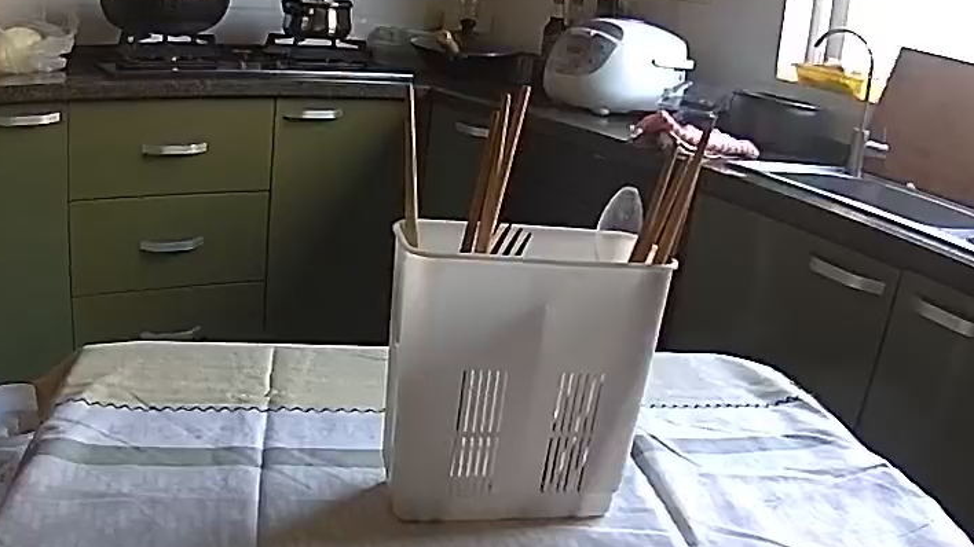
Give me the width of the small white bin at (517, 356), please. Answer: 13.8 centimeters, roughly.
how far away is the small white bin at (517, 356) from the camera in this shot Answer: Maybe 43.1 centimeters.
